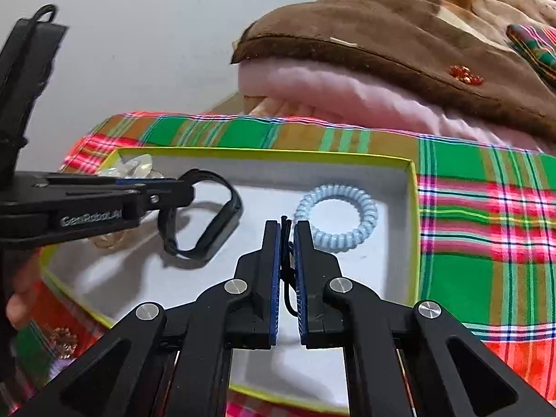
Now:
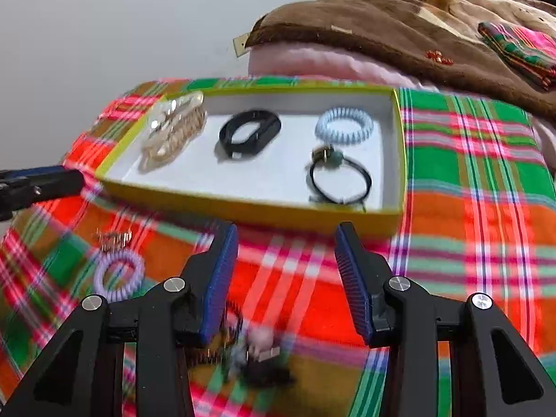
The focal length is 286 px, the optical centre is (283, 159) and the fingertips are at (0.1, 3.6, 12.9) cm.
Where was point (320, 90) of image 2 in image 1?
[303, 157]
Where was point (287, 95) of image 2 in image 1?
[259, 161]
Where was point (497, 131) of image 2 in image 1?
[547, 211]
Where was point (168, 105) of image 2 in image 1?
[116, 168]
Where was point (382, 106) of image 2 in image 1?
[393, 179]
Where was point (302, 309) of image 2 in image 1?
out of view
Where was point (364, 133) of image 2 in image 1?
[361, 233]
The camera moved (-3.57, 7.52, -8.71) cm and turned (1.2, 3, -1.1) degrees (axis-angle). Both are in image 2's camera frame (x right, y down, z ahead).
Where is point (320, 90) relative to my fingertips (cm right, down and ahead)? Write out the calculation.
Same point in image 1: (303, 157)
Lens distortion: small
Without the rotation = (303, 157) rotated by (-1.2, -3, 1.1) degrees = (288, 163)
Disparity in y = 163 - 90 = 73 px
Pixels from centre = 163 - 159 = 4 px
Depth = (focal length * move down - pixels from centre * move ahead) / disparity = (286 * 7.52 - 4 * (-8.71)) / 73 = (2150.72 - (-34.84)) / 73 = 2185.56 / 73 = 29.9 cm
Right of the camera: about 3.9 cm
Down from the camera: about -7.4 cm
Offset = (right, down, depth) - fingertips = (3.9, -7.4, 29.9) - (0.1, 3.6, 12.9) = (3.8, -11.0, 17.0) cm
Is that point where the fingertips would close? no
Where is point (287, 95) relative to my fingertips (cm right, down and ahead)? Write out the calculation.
Same point in image 1: (259, 161)
Lens distortion: small
Without the rotation = (259, 161) rotated by (-1.2, -3, 1.1) degrees = (244, 166)
Disparity in y = 166 - 95 = 71 px
Pixels from centre = 166 - 159 = 7 px
Depth = (focal length * move down - pixels from centre * move ahead) / disparity = (286 * 7.52 - 7 * (-8.71)) / 71 = (2150.72 - (-60.97)) / 71 = 2211.69 / 71 = 31.2 cm
Right of the camera = (x - centre x) * depth / focal length = (287 - 283) * 31.2 / 286 = 0.4 cm
Down from the camera = (y - centre y) * depth / focal length = (95 - 159) * 31.2 / 286 = -7.0 cm
Offset = (right, down, depth) - fingertips = (0.4, -7.0, 31.2) - (0.1, 3.6, 12.9) = (0.3, -10.6, 18.3) cm
Is that point where the fingertips would close? no
